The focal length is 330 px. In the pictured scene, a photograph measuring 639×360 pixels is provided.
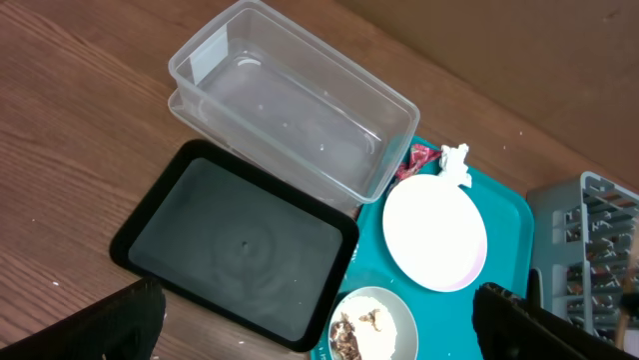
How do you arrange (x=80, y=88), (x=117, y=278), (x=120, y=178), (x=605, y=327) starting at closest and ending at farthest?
1. (x=117, y=278)
2. (x=120, y=178)
3. (x=80, y=88)
4. (x=605, y=327)

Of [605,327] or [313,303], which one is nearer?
[313,303]

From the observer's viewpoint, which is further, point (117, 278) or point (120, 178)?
point (120, 178)

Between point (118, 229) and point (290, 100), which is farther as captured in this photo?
point (290, 100)

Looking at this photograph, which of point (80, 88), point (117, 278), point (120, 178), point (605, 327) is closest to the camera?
point (117, 278)

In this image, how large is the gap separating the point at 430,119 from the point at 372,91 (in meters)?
0.189

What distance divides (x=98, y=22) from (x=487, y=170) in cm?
70.9

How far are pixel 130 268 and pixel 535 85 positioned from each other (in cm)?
74.9

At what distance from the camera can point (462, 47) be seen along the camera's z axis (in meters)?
0.630

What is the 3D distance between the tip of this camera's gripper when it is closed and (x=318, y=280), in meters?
0.366

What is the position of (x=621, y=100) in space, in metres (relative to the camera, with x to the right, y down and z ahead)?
(0.542, -0.146, 0.579)

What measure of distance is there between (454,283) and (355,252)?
0.167 meters

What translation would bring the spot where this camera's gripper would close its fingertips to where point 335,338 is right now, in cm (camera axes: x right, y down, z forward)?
(2.0, 16.5, 31.4)

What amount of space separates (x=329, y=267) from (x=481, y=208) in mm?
307

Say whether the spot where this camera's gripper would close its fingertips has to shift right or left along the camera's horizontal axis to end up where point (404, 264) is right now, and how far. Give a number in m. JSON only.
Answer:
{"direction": "right", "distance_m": 0.128}

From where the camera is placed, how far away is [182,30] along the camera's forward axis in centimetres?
53.2

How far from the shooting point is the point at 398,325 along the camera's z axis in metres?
0.435

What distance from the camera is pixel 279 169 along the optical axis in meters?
0.453

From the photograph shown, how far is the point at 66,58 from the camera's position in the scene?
1.509 ft

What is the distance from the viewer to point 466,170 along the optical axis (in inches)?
22.57

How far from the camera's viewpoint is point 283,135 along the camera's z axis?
1.681 ft

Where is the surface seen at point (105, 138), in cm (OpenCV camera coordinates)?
(-29.2, -5.8, 43.6)

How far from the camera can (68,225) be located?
38.7 cm

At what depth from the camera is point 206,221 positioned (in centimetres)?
43.3

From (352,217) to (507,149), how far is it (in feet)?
1.252

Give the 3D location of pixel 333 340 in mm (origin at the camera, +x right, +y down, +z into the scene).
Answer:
(17, 200, 408)

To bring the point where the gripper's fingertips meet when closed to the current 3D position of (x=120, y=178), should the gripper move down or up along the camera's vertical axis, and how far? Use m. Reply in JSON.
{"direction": "up", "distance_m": 0.038}
